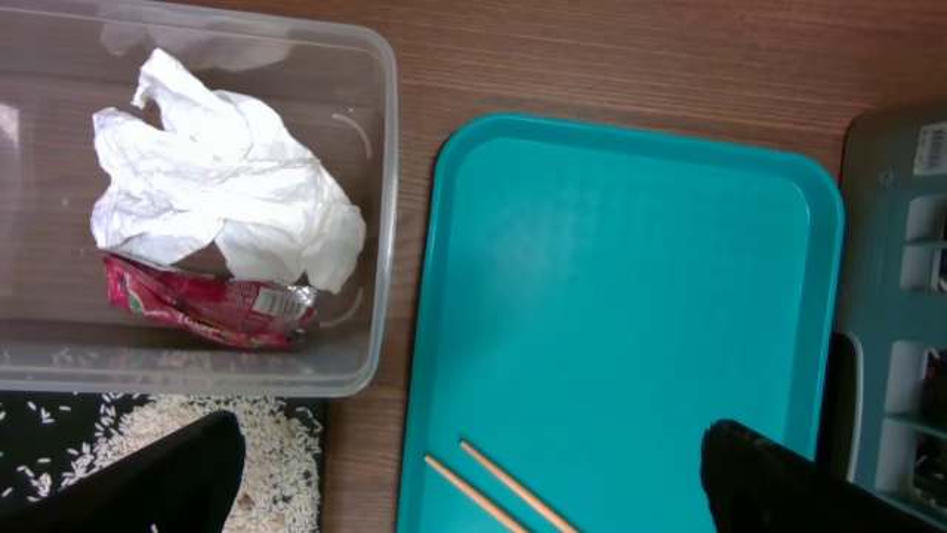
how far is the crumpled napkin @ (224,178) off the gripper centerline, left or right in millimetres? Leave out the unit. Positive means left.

+153

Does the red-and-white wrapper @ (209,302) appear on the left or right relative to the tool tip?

left

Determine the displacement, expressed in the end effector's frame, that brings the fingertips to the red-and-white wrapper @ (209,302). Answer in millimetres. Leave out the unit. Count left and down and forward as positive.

[+170, +83, +194]

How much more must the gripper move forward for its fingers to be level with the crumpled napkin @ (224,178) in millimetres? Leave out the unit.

216

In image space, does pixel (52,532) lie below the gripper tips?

yes

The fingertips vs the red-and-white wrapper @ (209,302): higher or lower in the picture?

lower

